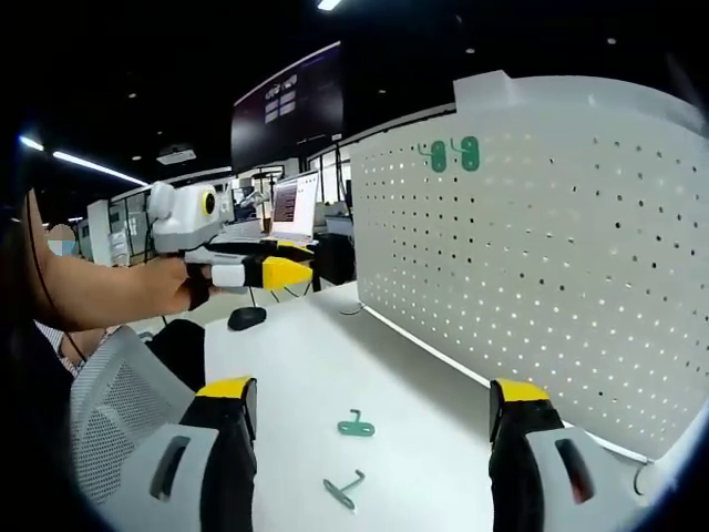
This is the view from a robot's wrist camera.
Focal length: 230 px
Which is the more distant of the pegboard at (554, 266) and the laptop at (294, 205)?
The laptop
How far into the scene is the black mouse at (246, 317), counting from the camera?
47.8 cm
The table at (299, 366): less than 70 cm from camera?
Yes
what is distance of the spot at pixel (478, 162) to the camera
23.8 cm
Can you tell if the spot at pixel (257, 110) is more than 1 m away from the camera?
No
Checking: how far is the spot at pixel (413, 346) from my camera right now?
40.6 cm
